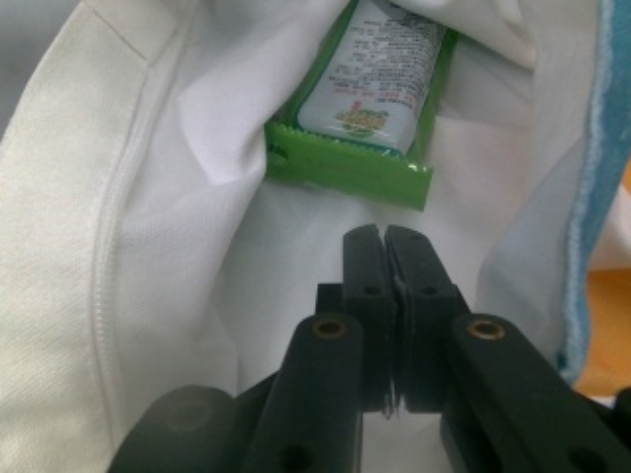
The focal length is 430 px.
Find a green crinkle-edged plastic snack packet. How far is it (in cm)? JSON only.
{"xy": [350, 133], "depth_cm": 16.0}
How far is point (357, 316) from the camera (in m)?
0.077
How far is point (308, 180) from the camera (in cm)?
16.6
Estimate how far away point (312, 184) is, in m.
0.166
